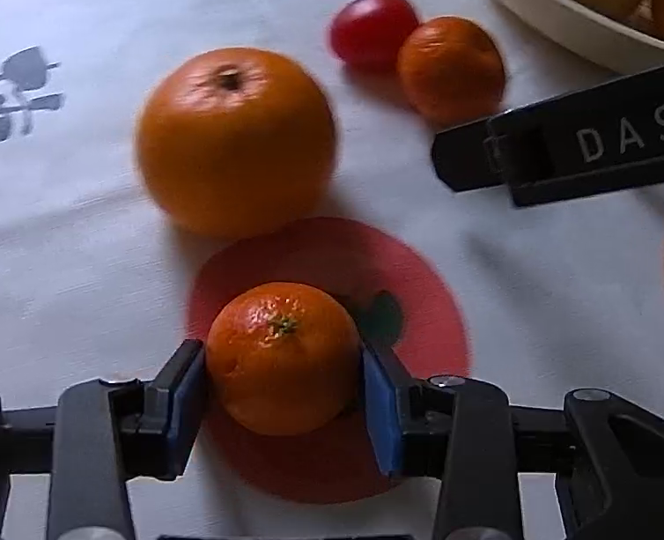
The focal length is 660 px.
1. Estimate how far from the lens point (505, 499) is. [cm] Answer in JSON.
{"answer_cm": 7.4}
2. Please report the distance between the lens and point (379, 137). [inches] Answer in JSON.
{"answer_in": 8.7}
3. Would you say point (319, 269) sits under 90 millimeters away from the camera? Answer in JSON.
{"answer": false}
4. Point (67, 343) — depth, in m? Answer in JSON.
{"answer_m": 0.172}
